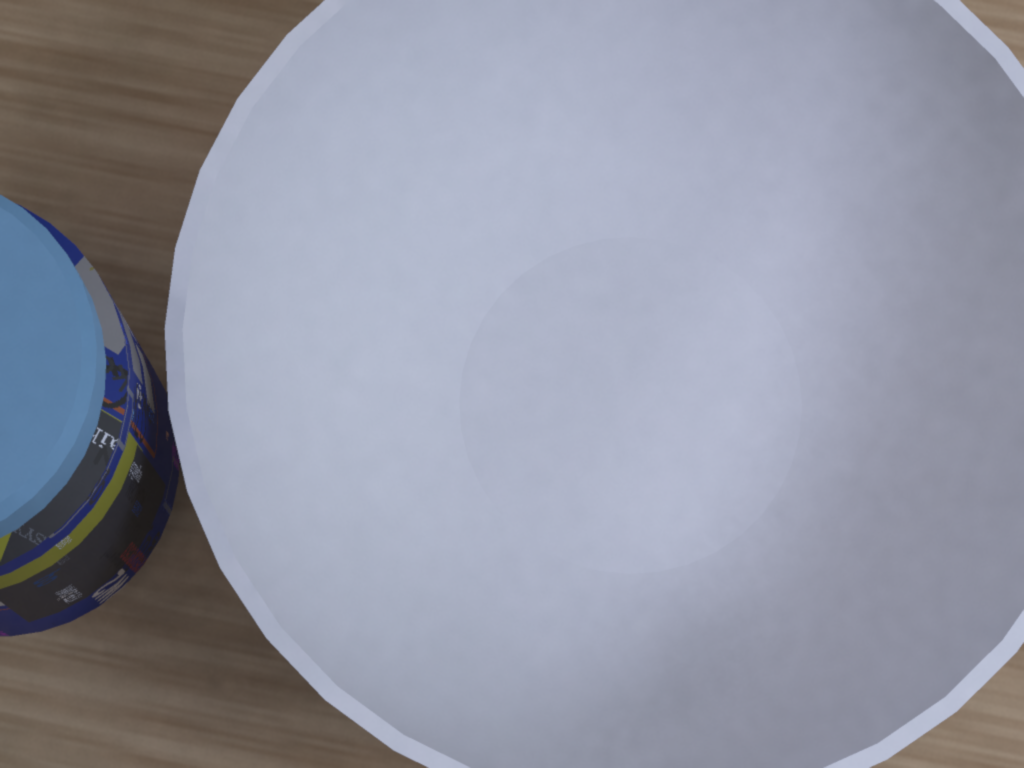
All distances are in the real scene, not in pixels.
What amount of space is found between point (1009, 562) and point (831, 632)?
0.128ft

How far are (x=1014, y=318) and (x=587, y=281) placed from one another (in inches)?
3.22

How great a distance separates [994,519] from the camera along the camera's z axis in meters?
0.530

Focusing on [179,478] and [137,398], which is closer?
[137,398]

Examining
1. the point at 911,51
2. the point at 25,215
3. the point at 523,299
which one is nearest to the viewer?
the point at 25,215

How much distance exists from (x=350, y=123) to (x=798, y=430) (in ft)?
0.333

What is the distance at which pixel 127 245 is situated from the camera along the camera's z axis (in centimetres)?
57.4

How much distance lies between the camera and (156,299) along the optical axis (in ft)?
1.876

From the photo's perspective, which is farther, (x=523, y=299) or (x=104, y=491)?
(x=523, y=299)

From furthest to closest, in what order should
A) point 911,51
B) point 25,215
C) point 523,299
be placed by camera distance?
point 523,299 → point 911,51 → point 25,215

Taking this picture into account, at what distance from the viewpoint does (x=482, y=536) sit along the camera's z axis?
55.8cm

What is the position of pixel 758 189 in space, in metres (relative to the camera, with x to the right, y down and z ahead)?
(0.046, -0.037, 0.567)

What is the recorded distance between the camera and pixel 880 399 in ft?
1.835

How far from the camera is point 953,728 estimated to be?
0.556 metres

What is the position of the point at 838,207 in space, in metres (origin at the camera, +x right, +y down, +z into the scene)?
(0.061, -0.033, 0.561)

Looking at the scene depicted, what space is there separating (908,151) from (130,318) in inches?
5.87

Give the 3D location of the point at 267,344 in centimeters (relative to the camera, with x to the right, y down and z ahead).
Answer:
(-4.4, -0.7, 53.9)

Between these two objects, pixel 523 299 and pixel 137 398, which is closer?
pixel 137 398

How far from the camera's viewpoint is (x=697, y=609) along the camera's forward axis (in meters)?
0.554

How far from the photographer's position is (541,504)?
56.0 cm

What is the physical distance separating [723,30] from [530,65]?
0.036 metres

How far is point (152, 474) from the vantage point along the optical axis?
1.723 ft

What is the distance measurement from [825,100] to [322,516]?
0.119 m
